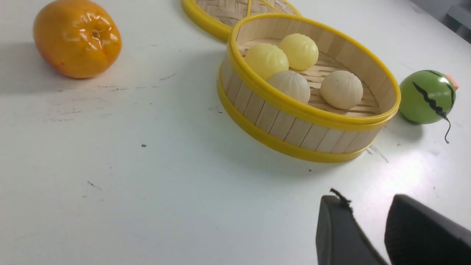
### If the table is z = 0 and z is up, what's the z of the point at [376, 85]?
~0.043 m

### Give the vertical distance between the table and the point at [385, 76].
~0.061 m

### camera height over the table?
~0.247 m

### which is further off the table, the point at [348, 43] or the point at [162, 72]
the point at [348, 43]

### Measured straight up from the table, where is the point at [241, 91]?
~0.040 m

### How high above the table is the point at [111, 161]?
~0.000 m

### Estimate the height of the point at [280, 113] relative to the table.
~0.048 m

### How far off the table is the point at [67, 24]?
~0.066 m

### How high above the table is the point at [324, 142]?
~0.030 m

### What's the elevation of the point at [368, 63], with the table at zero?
~0.056 m

